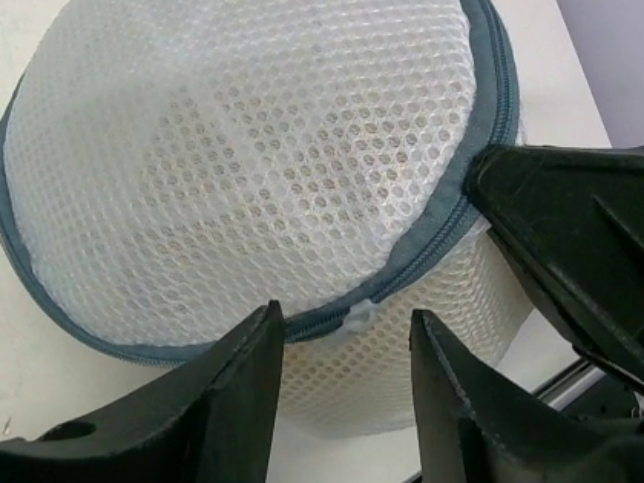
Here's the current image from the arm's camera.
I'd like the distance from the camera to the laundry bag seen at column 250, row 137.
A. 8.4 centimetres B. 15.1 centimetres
B. 15.1 centimetres
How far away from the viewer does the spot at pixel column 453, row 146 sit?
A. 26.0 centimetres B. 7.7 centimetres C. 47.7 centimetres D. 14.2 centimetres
D. 14.2 centimetres
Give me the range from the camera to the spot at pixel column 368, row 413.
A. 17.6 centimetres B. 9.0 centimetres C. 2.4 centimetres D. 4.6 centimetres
A. 17.6 centimetres
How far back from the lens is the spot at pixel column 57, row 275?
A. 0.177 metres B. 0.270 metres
A. 0.177 metres
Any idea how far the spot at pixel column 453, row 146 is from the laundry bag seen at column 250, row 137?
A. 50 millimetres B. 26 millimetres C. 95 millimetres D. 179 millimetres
A. 50 millimetres
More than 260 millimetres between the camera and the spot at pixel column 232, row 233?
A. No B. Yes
A. No
